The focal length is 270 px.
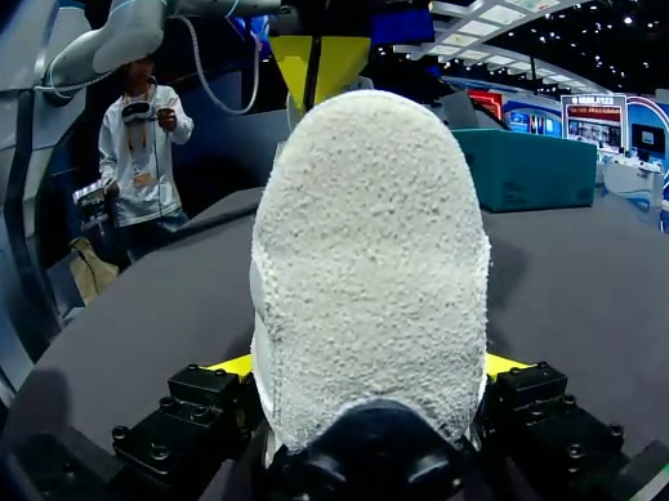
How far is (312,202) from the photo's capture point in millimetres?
64

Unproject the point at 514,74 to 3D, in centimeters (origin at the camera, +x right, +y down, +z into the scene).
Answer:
(405.2, -423.9, 436.2)

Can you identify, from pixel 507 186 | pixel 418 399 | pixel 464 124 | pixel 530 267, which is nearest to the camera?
pixel 418 399

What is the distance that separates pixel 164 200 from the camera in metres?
1.12

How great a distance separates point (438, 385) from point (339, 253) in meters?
0.04

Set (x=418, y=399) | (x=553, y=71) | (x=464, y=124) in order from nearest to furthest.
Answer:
(x=418, y=399), (x=464, y=124), (x=553, y=71)

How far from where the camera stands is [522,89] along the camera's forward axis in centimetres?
445.9

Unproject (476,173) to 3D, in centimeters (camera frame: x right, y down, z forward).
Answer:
(25.3, -14.3, 43.3)

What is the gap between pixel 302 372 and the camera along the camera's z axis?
0.209 ft

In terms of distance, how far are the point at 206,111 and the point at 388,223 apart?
289.0cm

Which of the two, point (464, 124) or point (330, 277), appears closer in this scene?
point (330, 277)

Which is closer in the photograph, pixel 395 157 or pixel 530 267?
pixel 395 157

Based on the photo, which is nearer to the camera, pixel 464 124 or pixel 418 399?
pixel 418 399

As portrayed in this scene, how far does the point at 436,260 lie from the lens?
62 mm

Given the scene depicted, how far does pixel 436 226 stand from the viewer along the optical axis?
0.203 feet

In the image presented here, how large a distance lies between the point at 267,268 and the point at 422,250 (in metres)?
0.04

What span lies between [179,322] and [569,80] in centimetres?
795.1

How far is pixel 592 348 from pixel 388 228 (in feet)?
0.57

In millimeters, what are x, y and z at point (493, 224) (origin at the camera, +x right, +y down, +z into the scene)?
(225, -38, 344)

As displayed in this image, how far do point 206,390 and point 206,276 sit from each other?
0.25 metres

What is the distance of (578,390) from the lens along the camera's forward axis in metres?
0.09

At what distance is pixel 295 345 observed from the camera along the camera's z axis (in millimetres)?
65

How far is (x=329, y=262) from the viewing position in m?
0.06
